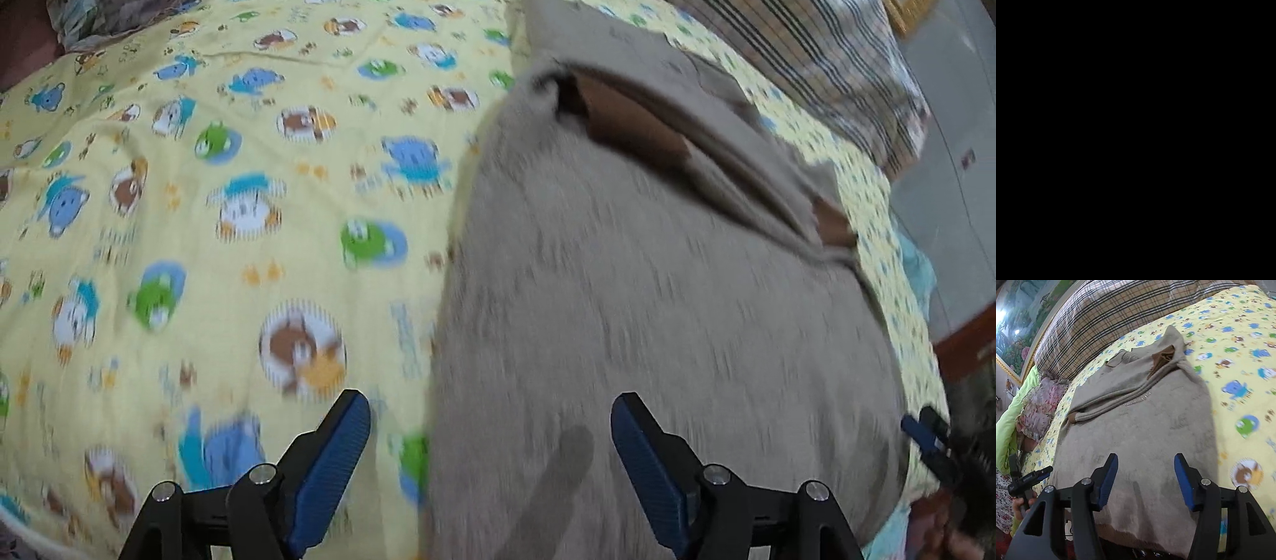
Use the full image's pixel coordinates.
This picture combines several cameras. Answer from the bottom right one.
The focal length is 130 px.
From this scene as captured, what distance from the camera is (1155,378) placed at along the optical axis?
264 mm

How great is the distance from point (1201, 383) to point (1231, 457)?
0.112m

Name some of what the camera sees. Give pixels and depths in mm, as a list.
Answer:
- sweater (1138, 420): 242 mm

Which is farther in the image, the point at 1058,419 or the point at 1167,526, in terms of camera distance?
the point at 1058,419

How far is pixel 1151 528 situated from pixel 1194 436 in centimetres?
11.6

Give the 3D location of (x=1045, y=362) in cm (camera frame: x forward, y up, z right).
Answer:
(66.9, 37.8, -60.4)

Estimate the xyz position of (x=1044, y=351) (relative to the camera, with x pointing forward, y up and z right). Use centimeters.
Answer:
(60.5, 43.2, -58.7)

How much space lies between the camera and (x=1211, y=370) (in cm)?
17.9

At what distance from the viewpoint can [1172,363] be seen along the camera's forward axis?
0.235 m

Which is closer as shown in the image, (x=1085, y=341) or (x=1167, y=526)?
(x=1167, y=526)

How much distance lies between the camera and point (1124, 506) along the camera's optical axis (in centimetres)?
15.4

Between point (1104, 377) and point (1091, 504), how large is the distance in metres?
0.429

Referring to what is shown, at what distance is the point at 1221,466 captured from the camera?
103mm

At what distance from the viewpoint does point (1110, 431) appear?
275 mm

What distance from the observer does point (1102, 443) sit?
0.875ft

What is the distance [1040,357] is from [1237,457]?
1021 millimetres

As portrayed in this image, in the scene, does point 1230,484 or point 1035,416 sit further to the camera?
point 1035,416

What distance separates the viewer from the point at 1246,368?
0.440 feet
